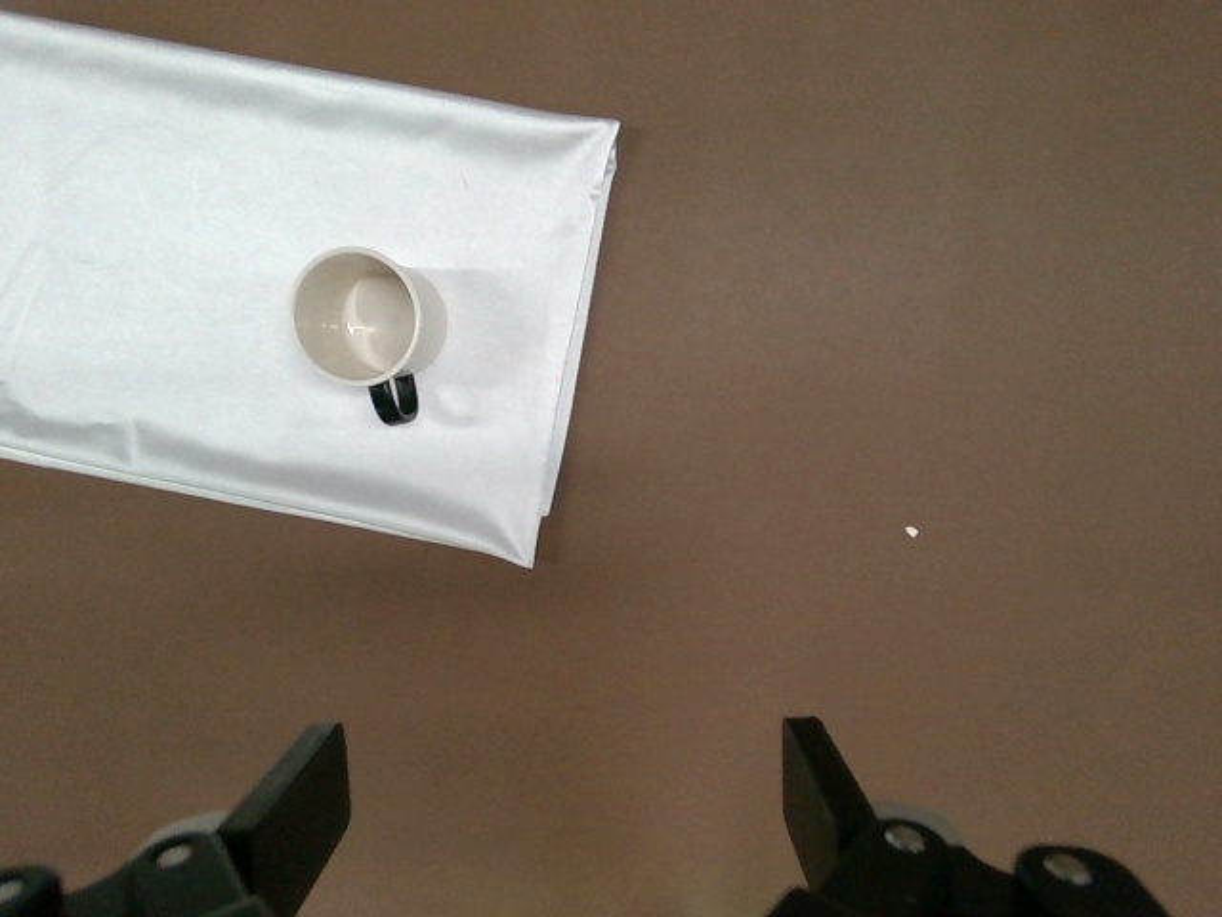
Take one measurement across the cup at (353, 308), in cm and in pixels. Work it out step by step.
True size: about 10.6 cm
Edges: (306, 270), (425, 366)
Size in pixels = sqrt((425 - 306)^2 + (366 - 270)^2) = 153 px
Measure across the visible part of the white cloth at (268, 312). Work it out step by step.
True size: about 34.9 cm
Edges: (235, 502), (311, 71)
Size in pixels = sqrt((311 - 235)^2 + (502 - 71)^2) = 438 px
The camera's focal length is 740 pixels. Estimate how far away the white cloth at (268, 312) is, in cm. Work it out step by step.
Distance from the camera = focal length * true size / size in pixels = 740 * 34.9 / 438 = 59.0 cm
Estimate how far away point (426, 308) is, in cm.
54.6
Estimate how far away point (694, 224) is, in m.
0.566
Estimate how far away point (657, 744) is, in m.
0.619
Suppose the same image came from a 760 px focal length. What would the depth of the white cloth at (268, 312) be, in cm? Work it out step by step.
Distance from the camera = focal length * true size / size in pixels = 760 * 34.9 / 438 = 60.6 cm
